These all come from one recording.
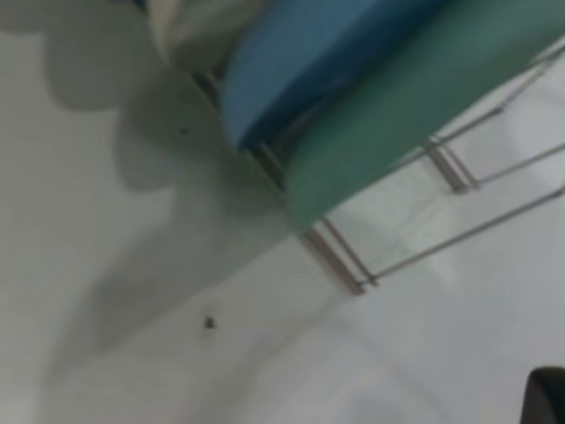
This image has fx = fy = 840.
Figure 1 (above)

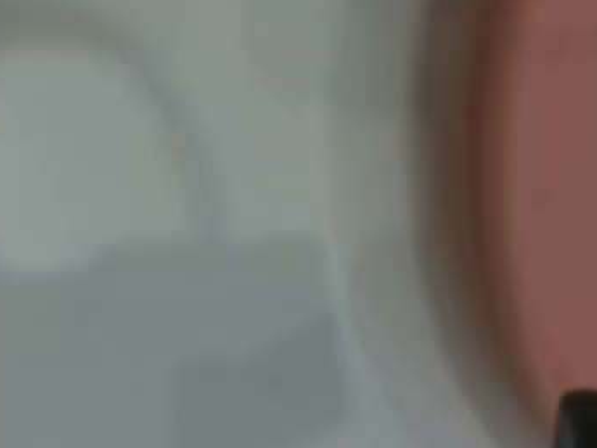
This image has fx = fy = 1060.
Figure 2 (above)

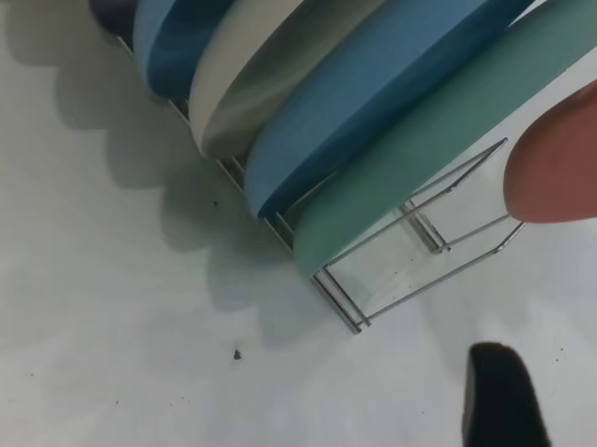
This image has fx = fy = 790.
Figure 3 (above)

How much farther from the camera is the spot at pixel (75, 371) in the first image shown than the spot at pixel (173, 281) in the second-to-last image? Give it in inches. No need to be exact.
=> 3 in.
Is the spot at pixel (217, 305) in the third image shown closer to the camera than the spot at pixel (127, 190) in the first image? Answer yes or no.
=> No.
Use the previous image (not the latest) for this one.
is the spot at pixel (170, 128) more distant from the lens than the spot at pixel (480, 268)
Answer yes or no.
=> No.
